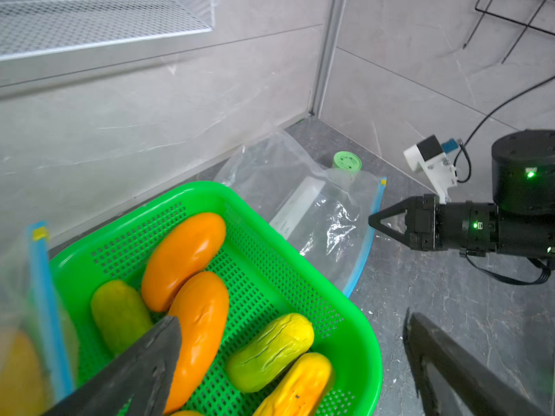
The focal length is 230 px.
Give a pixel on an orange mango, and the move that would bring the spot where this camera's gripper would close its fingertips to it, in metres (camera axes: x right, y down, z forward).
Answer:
[201, 323], offset (-0.099, 0.087, 0.202)

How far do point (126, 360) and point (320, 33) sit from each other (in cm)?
77.0

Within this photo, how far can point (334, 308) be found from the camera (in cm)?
30.1

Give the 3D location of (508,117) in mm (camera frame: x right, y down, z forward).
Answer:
(504, -186, 466)

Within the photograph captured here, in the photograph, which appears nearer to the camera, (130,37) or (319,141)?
(130,37)

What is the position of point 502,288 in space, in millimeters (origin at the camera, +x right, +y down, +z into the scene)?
(443, 149, 433)

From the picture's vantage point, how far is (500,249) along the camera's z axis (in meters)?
0.243

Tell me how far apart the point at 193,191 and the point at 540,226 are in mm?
440

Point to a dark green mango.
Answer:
(119,313)

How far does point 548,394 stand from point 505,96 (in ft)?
1.665

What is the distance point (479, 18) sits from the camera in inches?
16.74

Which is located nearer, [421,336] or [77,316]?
[421,336]

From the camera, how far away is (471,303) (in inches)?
16.18

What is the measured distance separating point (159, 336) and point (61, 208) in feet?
1.569

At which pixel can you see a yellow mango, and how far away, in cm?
(299, 386), 28.2 cm

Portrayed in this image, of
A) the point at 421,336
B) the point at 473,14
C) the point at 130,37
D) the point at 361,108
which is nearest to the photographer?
the point at 421,336

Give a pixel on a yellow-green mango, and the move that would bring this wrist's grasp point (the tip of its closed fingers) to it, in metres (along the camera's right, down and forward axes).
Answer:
(270, 349), offset (-0.014, 0.120, 0.205)

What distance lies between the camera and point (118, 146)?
1.433 ft

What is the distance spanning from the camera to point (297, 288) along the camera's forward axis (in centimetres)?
34.5

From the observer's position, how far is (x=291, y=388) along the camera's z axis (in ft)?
0.919

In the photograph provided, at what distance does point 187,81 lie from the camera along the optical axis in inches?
17.88
